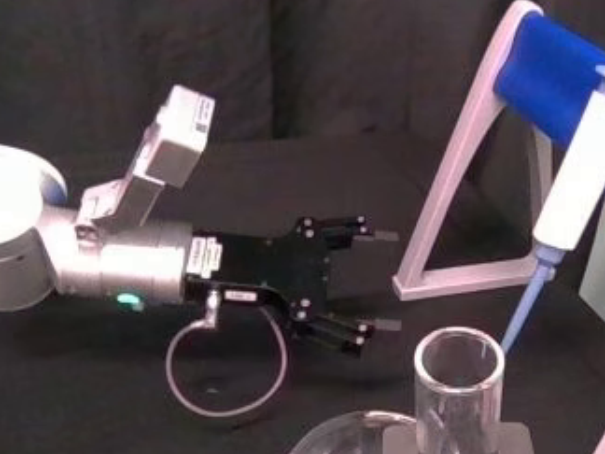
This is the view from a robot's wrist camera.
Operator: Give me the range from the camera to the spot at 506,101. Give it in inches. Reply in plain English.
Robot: Estimated at 22.1 inches.
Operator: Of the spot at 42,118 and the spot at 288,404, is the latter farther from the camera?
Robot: no
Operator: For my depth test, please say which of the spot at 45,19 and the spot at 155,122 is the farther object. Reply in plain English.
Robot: The spot at 45,19 is more distant.
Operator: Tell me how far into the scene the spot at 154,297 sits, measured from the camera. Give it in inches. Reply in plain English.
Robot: I'd say 20.0 inches.
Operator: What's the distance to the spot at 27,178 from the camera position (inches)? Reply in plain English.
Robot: 19.6 inches.
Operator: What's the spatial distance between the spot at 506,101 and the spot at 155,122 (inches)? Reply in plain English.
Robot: 11.2 inches or so.
